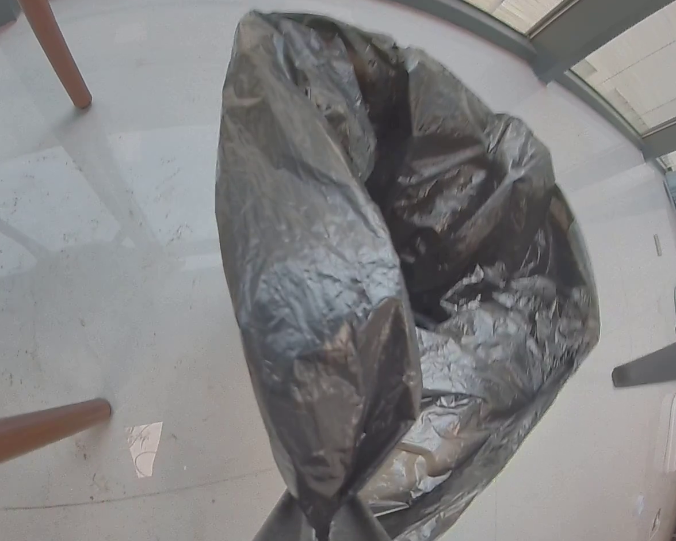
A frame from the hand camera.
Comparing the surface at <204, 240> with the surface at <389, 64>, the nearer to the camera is the surface at <389, 64>.
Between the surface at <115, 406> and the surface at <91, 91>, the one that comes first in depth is the surface at <115, 406>.
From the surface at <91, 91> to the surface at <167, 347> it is 38 cm.
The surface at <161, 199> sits 32 cm from the camera.
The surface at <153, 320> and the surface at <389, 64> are 32 cm apart.
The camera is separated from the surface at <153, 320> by 29 cm.
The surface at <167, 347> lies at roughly 29 cm from the camera.
